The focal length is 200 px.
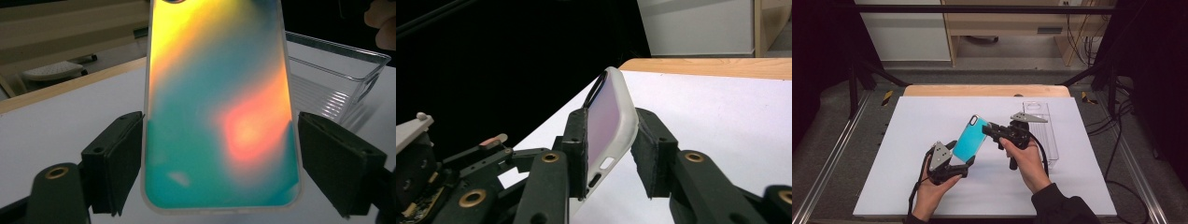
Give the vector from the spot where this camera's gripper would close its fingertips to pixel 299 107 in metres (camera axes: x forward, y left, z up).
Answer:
(0.186, -0.141, 0.014)

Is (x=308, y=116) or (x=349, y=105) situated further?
(x=349, y=105)

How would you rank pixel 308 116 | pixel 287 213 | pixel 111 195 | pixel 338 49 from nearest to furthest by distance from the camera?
pixel 111 195
pixel 308 116
pixel 287 213
pixel 338 49

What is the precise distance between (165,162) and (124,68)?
43.8cm

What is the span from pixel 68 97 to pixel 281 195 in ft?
1.23

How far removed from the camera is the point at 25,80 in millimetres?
1613

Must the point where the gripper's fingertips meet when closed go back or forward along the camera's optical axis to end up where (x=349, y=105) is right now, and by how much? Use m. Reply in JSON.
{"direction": "forward", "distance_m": 0.139}

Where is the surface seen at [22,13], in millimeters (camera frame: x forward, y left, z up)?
(1018, 885, 498)

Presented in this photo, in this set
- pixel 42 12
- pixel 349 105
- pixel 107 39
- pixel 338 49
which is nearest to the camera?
pixel 349 105

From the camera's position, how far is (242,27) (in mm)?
118

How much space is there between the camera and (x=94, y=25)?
4.056 feet

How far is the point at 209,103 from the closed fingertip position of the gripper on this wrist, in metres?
0.02

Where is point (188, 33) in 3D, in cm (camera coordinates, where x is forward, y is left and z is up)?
(11.6, 0.6, 4.5)

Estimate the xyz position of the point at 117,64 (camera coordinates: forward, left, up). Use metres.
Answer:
(1.933, 0.775, 0.460)

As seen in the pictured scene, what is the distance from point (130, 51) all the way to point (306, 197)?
7.502 ft

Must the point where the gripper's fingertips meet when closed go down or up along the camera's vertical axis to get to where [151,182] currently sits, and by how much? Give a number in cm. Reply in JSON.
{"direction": "down", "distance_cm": 2.4}

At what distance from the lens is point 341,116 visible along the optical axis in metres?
0.26

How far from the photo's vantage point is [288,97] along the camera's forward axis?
0.10 metres

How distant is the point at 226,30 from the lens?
0.385 feet

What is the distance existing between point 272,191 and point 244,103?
40mm

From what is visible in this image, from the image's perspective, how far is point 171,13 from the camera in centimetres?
12.0

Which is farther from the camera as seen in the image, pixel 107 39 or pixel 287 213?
pixel 107 39

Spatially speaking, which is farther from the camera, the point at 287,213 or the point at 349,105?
the point at 349,105

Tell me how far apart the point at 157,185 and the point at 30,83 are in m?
2.08

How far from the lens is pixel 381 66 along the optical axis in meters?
0.25

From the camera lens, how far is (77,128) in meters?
0.28

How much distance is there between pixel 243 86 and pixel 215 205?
55 mm
